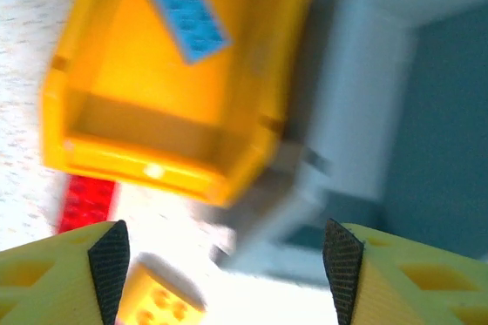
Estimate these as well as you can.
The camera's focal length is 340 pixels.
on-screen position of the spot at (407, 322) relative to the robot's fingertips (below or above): below
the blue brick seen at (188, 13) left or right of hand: left
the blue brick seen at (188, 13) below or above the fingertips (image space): above
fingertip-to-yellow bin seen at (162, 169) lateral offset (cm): left 4.0
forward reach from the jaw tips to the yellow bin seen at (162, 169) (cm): 10.2
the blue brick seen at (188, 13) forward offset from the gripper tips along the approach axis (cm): 17.8
